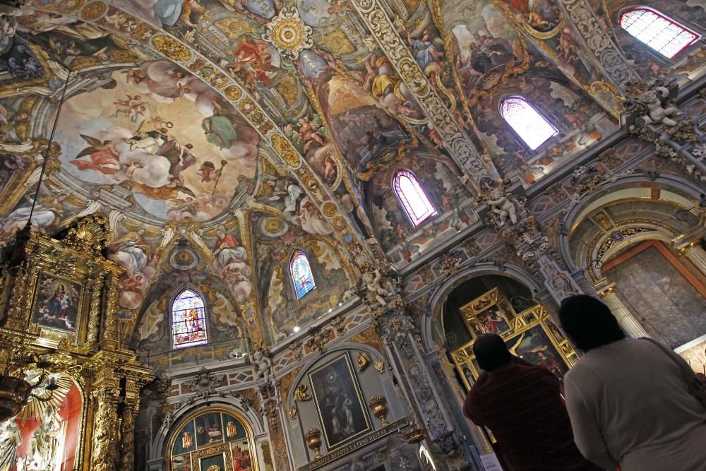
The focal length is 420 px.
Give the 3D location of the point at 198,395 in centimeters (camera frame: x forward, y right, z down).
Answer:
(1463, -539, 558)

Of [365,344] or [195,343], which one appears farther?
[195,343]

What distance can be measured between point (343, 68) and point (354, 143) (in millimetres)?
2486

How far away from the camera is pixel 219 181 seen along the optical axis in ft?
53.2

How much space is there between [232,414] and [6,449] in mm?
6173

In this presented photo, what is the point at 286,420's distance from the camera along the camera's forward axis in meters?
14.2

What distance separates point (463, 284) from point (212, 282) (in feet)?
33.1

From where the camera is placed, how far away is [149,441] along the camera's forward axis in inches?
529

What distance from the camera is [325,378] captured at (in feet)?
45.6

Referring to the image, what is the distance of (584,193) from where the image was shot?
11.2 m

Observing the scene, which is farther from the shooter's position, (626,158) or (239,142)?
(239,142)

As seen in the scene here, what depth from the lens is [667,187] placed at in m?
10.1

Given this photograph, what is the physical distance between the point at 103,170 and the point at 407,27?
451 inches

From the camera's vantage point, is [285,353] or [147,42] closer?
[147,42]

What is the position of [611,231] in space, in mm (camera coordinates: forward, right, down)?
(11664, 7179, -98)

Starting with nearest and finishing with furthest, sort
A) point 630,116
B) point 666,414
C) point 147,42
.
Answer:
point 666,414 → point 630,116 → point 147,42

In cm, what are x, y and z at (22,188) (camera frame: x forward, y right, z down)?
(1338, -1053, -151)

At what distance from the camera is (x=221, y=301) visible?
1720cm

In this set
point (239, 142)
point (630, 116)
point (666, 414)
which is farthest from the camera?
point (239, 142)

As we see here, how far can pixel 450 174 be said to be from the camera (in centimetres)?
1358

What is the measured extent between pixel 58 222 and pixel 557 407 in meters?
16.5

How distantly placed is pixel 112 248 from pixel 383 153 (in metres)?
10.6

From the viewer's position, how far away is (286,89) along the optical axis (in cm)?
1423
